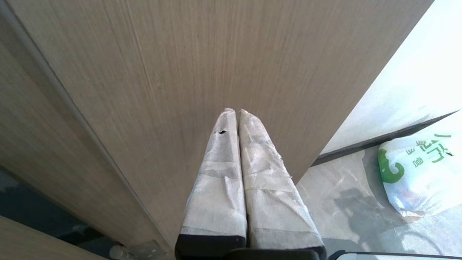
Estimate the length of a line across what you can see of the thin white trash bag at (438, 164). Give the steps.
Actual size ~ 21.1 cm
Endpoints: (424, 128), (454, 205)
Size in the image = sqrt((454 - 424)**2 + (205 - 128)**2) = 83 px
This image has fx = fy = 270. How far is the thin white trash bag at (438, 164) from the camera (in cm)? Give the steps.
Depth = focal length * actual size / size in the image = 270 * 21.1 / 83 = 68.6 cm
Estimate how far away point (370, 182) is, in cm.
83.0
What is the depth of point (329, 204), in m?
0.79
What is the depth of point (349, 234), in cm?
75.0
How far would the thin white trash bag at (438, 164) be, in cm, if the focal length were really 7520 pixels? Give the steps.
Depth = focal length * actual size / size in the image = 7520 * 21.1 / 83 = 1911.7 cm
